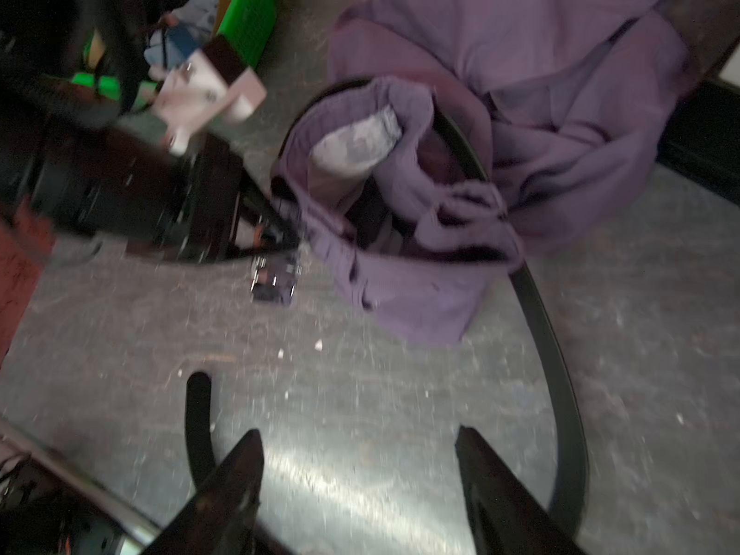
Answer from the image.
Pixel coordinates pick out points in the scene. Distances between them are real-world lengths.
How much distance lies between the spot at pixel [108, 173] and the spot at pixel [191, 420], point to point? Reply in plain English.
32.1 centimetres or so.
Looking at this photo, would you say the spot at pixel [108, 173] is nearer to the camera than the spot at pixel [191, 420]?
Yep
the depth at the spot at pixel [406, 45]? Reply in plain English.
Its depth is about 32.9 centimetres.
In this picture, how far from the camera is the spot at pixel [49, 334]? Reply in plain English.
I'd say 46.7 centimetres.
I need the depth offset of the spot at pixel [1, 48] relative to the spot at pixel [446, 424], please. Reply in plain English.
About -19.8 centimetres.
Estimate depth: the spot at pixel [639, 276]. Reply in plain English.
The spot at pixel [639, 276] sits about 29.2 centimetres away.
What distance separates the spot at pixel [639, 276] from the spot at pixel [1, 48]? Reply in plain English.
Around 43.0 centimetres.
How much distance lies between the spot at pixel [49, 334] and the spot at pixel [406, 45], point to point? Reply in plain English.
Just about 63.8 centimetres.
